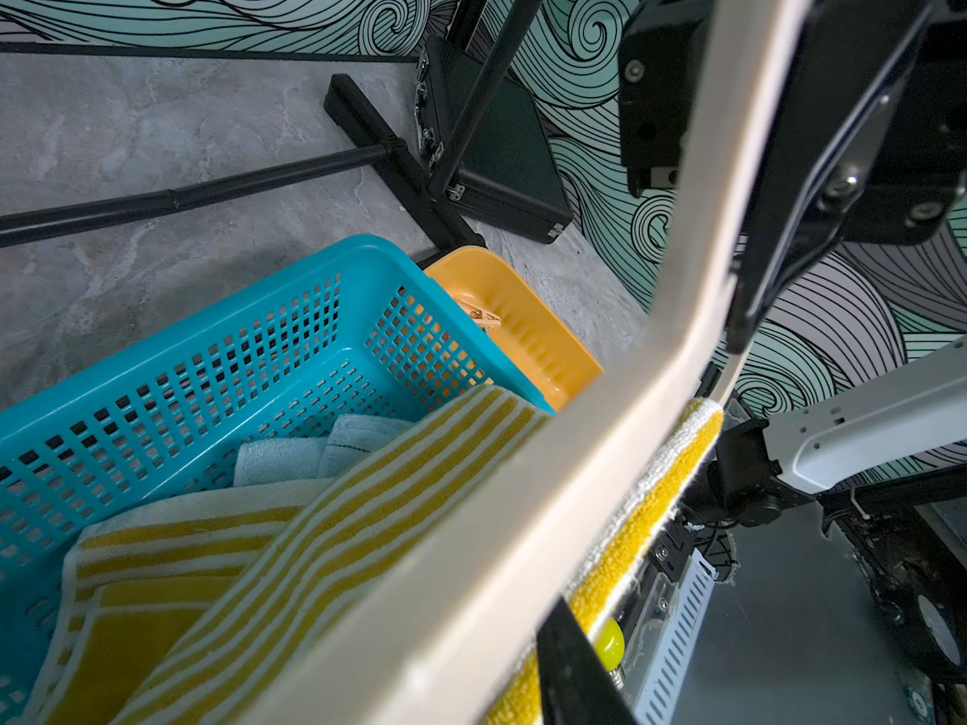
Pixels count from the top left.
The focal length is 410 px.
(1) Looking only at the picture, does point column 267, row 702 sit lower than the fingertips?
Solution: yes
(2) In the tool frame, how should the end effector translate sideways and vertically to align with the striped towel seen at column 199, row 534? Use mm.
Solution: left by 178 millimetres / down by 122 millimetres
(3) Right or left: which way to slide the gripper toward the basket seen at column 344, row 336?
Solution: left
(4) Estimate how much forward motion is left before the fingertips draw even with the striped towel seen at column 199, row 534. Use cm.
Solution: about 12.9 centimetres
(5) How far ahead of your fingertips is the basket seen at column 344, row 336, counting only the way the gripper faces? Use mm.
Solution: about 294 millimetres
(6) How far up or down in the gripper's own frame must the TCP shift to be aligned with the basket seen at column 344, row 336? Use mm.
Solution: down by 59 millimetres
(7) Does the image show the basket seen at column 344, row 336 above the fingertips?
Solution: yes
